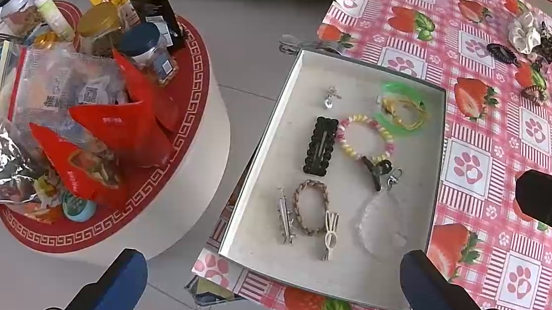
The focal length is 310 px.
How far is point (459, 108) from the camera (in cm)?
38.2
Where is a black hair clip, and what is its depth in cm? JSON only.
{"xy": [323, 139], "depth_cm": 36.4}
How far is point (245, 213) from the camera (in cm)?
34.4
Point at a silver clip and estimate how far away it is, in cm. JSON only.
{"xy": [287, 233], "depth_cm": 32.5}
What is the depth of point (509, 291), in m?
0.279
